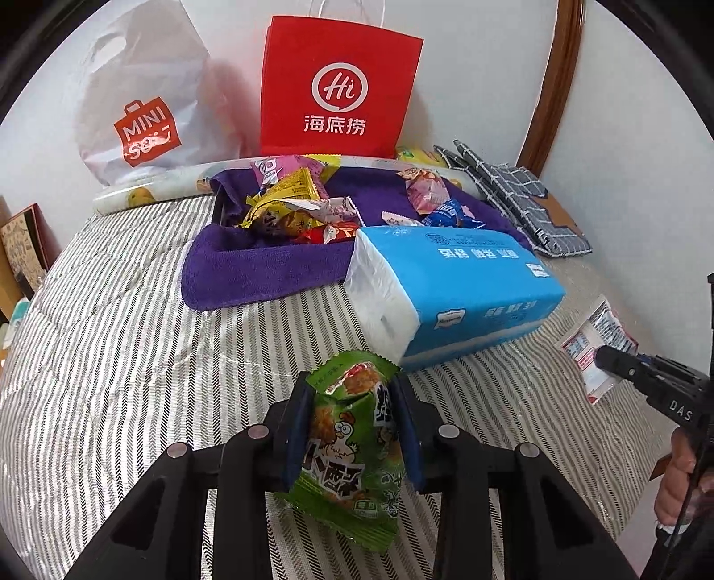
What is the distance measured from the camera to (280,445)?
71mm

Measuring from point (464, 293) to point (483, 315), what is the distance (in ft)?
0.058

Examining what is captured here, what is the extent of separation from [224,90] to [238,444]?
0.521 m

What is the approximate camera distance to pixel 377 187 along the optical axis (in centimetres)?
36.1

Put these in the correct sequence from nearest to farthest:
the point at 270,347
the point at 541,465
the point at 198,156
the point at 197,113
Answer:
the point at 541,465
the point at 270,347
the point at 197,113
the point at 198,156

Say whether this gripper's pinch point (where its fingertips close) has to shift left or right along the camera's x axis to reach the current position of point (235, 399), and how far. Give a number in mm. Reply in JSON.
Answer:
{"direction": "left", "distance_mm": 64}

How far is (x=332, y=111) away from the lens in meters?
0.333

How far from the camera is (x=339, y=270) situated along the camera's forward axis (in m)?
0.200

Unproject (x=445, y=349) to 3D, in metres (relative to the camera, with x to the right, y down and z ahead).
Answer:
(0.055, 0.023, 0.154)

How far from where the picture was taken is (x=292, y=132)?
13.57 inches

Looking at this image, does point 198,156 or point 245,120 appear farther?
point 245,120

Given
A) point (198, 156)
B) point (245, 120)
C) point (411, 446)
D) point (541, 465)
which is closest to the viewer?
point (541, 465)

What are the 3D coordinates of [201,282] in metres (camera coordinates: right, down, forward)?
(-0.102, -0.018, 0.166)

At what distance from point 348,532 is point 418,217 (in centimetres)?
33.0

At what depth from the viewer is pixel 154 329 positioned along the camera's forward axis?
0.157m

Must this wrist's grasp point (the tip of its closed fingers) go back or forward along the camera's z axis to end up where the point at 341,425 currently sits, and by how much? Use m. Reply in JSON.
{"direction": "back", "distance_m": 0.041}

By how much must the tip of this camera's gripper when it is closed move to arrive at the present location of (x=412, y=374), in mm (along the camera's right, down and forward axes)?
(38, 5, 33)

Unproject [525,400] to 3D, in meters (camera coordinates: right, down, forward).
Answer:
(0.122, 0.064, 0.157)

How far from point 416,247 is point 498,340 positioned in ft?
0.312

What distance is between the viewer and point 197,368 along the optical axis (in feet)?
0.475

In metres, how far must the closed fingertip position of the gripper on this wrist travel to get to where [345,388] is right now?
0.034

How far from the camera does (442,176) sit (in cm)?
40.8

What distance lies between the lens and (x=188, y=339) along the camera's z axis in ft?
0.517

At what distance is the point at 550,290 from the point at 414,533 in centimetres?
18.3

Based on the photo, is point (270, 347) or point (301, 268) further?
point (301, 268)

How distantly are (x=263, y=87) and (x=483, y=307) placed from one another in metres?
0.395
